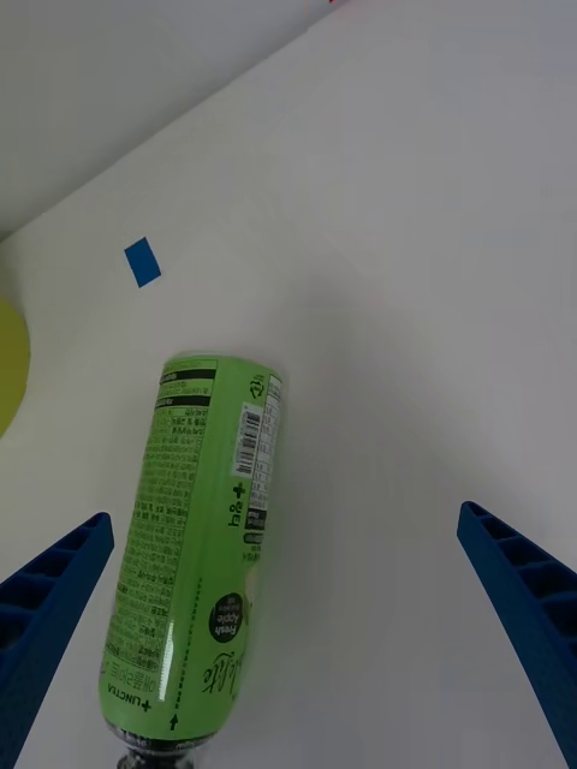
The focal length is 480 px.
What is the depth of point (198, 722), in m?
0.189
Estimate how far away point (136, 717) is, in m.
0.184
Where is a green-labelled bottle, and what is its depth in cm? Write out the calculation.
Location: (198, 547)
Opposite edges: (124, 553), (255, 577)
Size in the image = √((255 - 124)² + (577 - 553)²) = 133 px
True size ≈ 6.0 cm
Depth = focal length × true size / size in the image = 480 × 6.0 / 133 = 21.7 cm
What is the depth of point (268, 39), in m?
0.352
